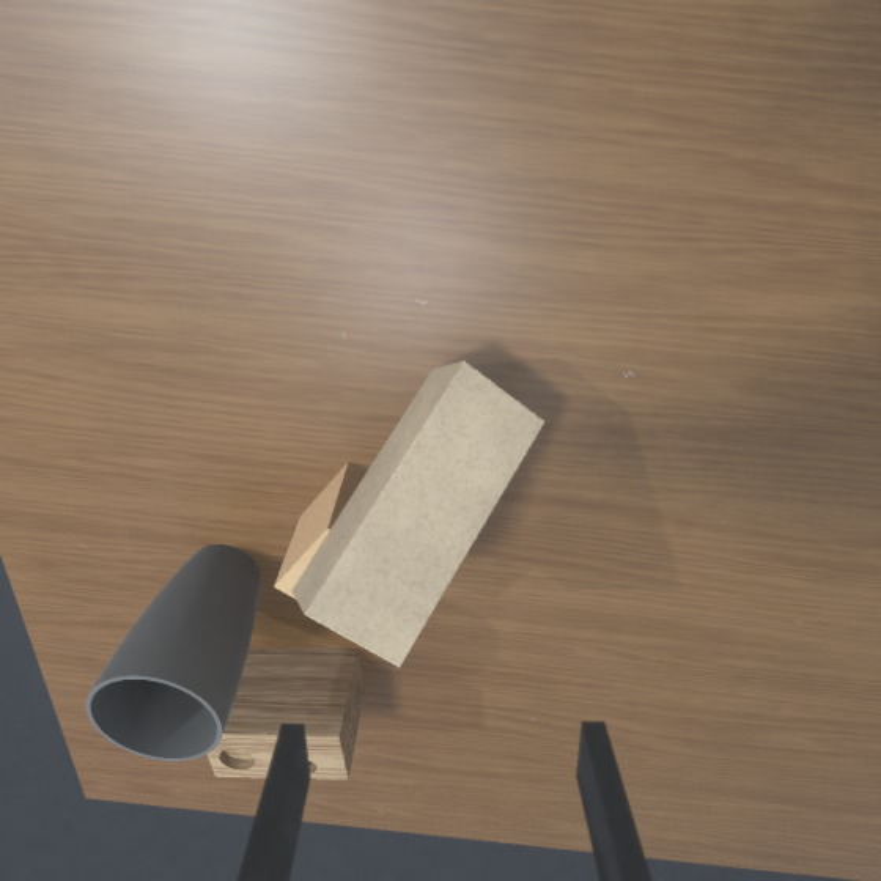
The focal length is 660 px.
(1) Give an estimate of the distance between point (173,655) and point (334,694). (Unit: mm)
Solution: 112 millimeters.
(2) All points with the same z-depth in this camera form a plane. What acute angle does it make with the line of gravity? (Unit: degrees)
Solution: 58°.
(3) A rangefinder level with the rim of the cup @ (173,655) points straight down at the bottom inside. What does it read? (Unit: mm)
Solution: 87 millimeters.
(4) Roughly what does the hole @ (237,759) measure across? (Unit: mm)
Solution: 20 millimeters.
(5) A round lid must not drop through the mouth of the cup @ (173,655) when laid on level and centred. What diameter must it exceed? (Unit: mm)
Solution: 55 millimeters.
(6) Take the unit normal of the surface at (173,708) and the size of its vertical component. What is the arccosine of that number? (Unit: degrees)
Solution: 87°.
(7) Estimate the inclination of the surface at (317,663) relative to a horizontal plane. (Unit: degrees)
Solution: 90°.
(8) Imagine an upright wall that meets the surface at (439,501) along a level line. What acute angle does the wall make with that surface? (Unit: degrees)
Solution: 52°.
